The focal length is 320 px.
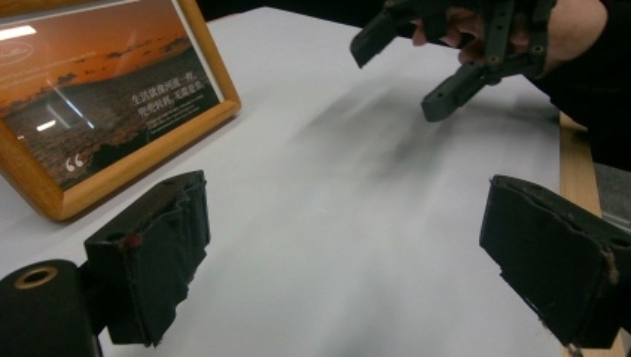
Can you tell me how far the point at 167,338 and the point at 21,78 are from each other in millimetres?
165

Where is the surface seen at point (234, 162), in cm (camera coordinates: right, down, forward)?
(-6.4, -1.3, 25.5)

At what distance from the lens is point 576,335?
0.064m

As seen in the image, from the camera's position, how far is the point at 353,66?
0.417 m

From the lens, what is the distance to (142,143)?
22.9 centimetres

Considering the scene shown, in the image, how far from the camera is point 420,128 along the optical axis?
1.018 feet

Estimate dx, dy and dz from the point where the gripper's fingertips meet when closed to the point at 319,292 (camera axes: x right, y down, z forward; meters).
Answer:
(-0.008, 0.054, 0.061)

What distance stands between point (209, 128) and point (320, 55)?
0.228m

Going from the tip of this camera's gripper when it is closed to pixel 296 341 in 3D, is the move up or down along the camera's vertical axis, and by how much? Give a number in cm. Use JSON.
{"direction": "down", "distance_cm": 7.1}

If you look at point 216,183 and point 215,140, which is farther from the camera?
point 215,140

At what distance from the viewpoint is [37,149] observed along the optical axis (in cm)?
18.3

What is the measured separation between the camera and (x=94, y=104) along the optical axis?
20.7 cm

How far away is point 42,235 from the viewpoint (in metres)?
0.192

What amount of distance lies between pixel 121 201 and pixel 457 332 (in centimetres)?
21.8

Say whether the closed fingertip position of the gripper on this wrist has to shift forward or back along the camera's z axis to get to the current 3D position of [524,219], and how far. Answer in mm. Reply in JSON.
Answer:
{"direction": "back", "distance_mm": 38}

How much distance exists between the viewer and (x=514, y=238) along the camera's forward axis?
0.079 m

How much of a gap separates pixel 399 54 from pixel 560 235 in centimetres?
44.3

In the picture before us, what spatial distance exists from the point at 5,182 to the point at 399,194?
0.912 ft

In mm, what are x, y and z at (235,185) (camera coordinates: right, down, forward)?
(-58, 5, 235)

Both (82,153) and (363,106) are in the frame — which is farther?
(363,106)

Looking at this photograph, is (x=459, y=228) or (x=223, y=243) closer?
(x=223, y=243)

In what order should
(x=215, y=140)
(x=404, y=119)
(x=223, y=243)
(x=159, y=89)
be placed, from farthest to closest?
1. (x=404, y=119)
2. (x=215, y=140)
3. (x=159, y=89)
4. (x=223, y=243)

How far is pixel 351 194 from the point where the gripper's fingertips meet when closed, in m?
0.123

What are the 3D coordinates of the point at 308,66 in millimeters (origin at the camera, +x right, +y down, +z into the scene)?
(-9, -142, 408)

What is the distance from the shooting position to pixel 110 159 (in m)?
0.213

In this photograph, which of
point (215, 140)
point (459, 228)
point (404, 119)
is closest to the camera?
point (459, 228)
